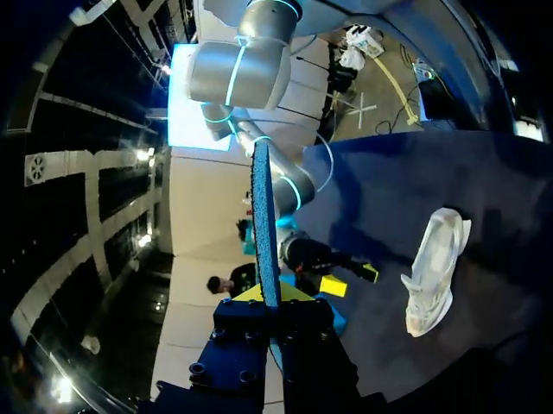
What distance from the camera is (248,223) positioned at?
2129 mm

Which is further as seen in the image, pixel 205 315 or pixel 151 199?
pixel 151 199

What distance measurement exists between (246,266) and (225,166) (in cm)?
126.0

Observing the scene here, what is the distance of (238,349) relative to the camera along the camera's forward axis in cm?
6.0

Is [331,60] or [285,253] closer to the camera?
[285,253]

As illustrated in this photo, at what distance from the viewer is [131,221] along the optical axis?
4.23 m

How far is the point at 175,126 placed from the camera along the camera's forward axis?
139.4 centimetres

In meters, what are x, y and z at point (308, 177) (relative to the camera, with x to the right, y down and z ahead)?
(0.092, -0.093, 0.486)

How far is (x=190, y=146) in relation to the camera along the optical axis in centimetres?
162.3

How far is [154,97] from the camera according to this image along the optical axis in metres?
3.67

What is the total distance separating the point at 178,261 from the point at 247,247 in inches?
57.44

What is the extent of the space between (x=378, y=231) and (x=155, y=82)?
19.736 feet

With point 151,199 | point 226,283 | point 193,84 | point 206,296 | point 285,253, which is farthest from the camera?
point 151,199

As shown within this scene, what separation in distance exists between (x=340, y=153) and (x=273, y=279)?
74.2 centimetres

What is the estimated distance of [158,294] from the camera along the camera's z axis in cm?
442.0

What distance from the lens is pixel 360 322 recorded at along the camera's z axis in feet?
1.54

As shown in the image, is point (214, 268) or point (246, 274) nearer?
point (246, 274)

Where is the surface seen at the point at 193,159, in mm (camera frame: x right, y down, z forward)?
(-1016, -650, 2045)

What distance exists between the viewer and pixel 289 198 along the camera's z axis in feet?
1.50

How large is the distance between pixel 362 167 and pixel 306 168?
45.4cm

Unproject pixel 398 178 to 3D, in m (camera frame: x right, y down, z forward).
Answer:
(0.349, -0.094, 0.424)

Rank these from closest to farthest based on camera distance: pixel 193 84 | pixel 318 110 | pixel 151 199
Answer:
pixel 193 84
pixel 318 110
pixel 151 199

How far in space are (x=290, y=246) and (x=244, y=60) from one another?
0.37 metres
